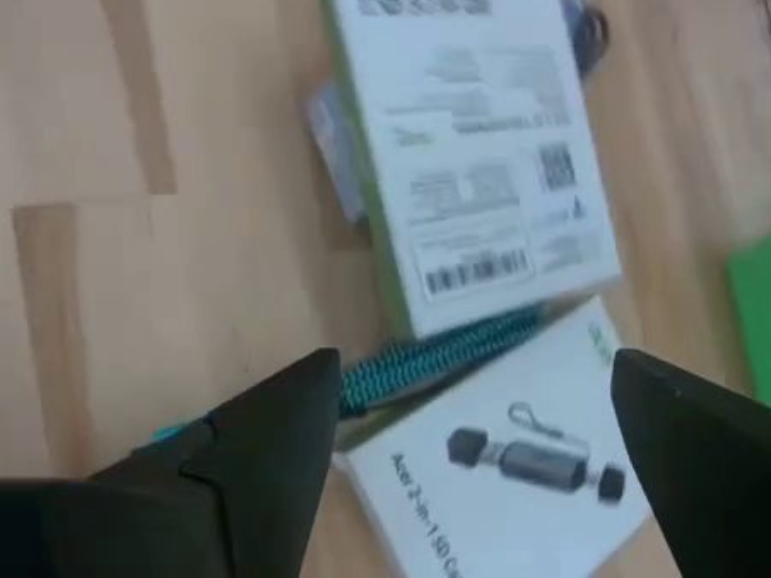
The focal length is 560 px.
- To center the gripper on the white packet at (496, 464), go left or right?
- right
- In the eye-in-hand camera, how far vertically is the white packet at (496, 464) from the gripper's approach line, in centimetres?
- 7.0 cm down
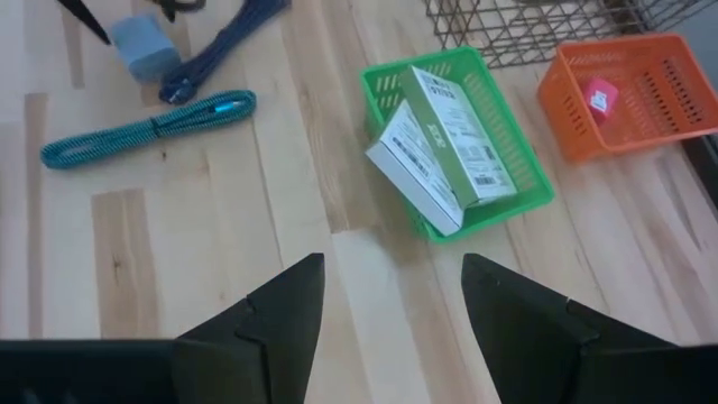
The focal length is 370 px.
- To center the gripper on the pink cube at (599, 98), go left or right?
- right
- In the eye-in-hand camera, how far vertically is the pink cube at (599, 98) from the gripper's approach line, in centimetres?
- 2.7 cm up
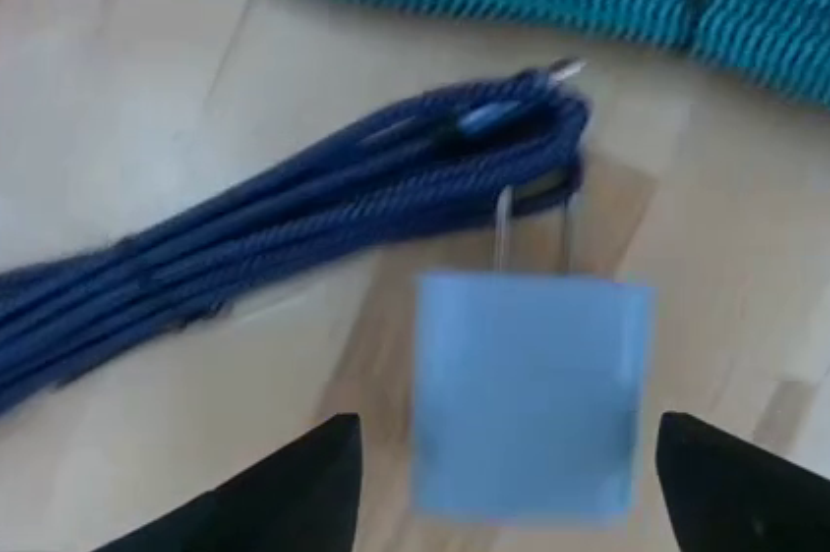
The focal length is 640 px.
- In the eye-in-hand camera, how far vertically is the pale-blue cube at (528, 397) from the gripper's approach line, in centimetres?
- 0.6 cm up
